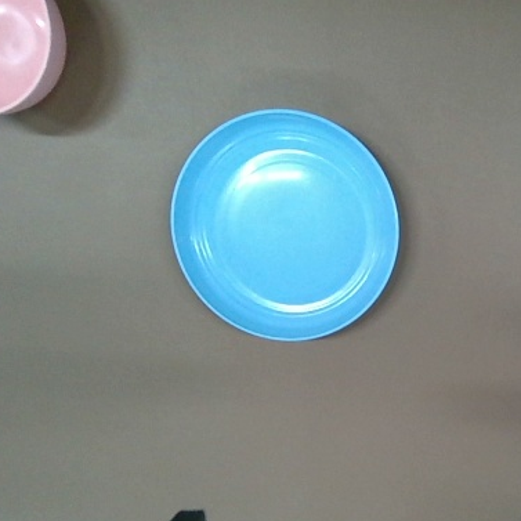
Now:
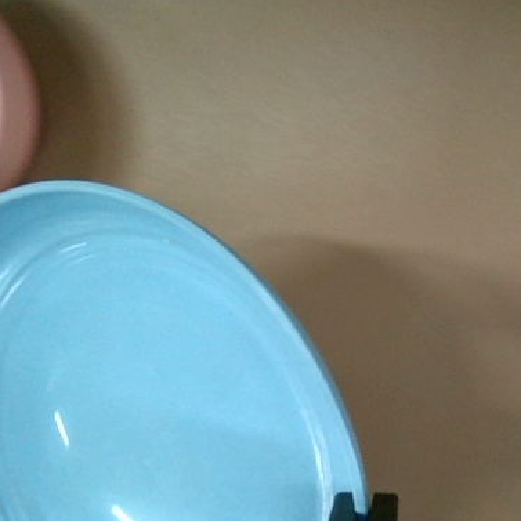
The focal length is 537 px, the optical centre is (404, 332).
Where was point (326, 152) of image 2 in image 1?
[252, 59]
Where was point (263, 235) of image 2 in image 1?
[217, 116]
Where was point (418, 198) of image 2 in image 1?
[311, 83]
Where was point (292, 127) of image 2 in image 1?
[229, 45]
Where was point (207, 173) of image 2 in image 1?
[178, 78]
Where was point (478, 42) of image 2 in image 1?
out of view
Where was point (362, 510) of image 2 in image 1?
on the gripper
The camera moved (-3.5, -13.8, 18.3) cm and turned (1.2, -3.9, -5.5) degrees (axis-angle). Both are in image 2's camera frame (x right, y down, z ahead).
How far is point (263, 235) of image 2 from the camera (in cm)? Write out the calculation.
Match in image 1: (217, 116)
Lens distortion: small
With the camera's turn undone = (217, 116) rotated by (-1.2, 3.9, 5.5) degrees = (279, 118)
Disparity in y = 118 − 235 = -117 px
Pixels from centre = 118 − 332 = -214 px
Depth = (focal length × move down − pixels from centre × move ahead) ÷ disparity = (537 × (-13.8) − (-214) × 18.3) ÷ (-117) = (-7410.6 − (-3916.2)) ÷ (-117) = -3494.4 ÷ (-117) = 29.9 cm
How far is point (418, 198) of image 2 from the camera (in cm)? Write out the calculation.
Match in image 1: (311, 83)
Lens distortion: small
With the camera's turn undone = (311, 83) rotated by (-1.2, 3.9, 5.5) degrees = (372, 93)
Disparity in y = 93 − 198 = -105 px
Pixels from centre = 93 − 332 = -239 px
Depth = (focal length × move down − pixels from centre × move ahead) ÷ disparity = (537 × (-13.8) − (-239) × 18.3) ÷ (-105) = (-7410.6 − (-4373.7)) ÷ (-105) = -3036.9 ÷ (-105) = 28.9 cm
